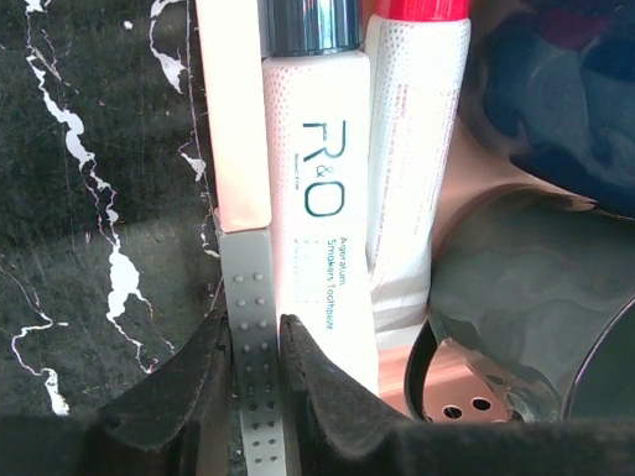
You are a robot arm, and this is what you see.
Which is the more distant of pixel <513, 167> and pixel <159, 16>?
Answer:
pixel <513, 167>
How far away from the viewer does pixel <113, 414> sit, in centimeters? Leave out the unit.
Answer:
7.3
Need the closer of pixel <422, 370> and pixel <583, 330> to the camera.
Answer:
pixel <583, 330>
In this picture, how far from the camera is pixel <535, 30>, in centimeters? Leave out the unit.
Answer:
16.9
